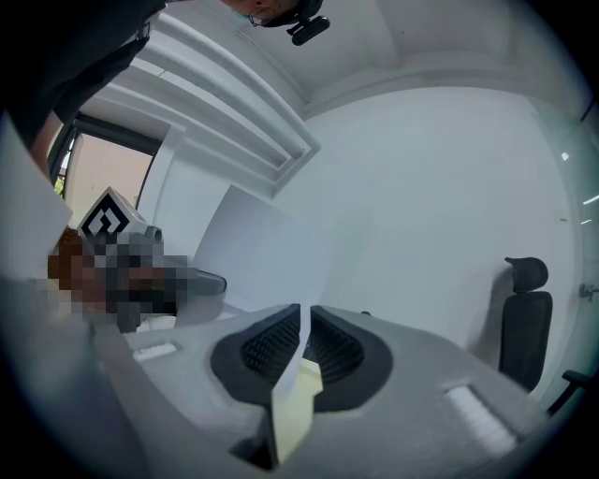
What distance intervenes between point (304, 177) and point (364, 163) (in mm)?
523

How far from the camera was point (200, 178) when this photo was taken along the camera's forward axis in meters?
0.879

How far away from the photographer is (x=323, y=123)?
118.4 cm

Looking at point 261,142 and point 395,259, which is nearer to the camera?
point 395,259

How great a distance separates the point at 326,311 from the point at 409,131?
1271mm

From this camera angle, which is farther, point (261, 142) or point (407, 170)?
point (261, 142)

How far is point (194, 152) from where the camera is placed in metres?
0.814

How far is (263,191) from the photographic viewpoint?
1333 millimetres

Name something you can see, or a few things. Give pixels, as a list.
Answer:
- white sheet (266, 252)

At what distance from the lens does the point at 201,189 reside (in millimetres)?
893

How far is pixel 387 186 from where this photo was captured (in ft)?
2.584

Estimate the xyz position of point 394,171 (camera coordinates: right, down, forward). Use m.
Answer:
(0.601, -0.432, 0.767)

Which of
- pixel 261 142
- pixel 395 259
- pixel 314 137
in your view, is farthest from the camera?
pixel 261 142

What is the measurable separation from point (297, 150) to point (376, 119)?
756 millimetres

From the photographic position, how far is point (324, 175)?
1.081 m

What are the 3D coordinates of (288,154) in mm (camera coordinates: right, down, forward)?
(-135, -891, 1373)

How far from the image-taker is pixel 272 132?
100.8cm

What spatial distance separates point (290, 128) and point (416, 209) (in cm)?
132.3
